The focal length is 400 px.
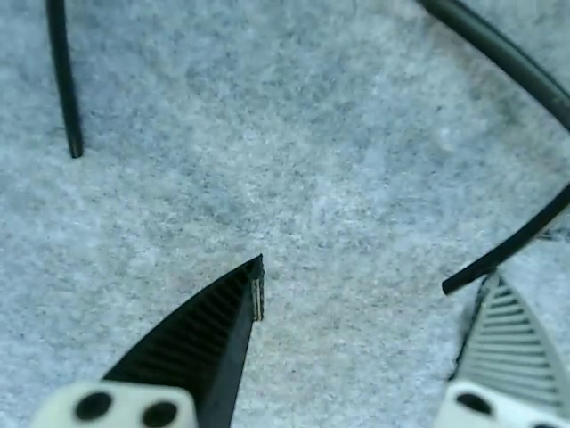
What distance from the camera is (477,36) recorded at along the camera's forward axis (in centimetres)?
9.4

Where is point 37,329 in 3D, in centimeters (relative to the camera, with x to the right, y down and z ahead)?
(-9.6, 4.5, 15.8)

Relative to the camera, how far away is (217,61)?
101mm

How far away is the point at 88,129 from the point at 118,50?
0.03 meters

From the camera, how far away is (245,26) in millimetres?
96

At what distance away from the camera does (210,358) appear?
8.8 centimetres

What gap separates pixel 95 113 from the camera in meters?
0.11

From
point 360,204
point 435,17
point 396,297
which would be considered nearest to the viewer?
point 435,17

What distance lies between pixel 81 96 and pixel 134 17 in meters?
0.03

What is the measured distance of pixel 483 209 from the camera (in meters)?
0.12

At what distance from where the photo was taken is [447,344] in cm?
15.5

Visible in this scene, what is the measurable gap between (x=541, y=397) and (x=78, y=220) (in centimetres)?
13.0

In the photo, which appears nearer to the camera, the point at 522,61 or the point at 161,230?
the point at 522,61

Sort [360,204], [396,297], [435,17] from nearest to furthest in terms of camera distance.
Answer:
[435,17], [360,204], [396,297]

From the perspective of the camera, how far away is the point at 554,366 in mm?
82

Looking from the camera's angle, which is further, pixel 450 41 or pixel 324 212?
pixel 324 212

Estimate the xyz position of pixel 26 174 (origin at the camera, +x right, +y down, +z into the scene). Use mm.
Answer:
(-77, -12, 120)

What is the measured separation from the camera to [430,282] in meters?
0.14

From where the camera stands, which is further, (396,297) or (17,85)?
(396,297)

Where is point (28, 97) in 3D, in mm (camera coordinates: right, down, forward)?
(-68, -31, 107)

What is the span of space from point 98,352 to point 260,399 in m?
0.07

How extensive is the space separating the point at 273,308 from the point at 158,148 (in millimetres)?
70

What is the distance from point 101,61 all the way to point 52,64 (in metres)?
0.01
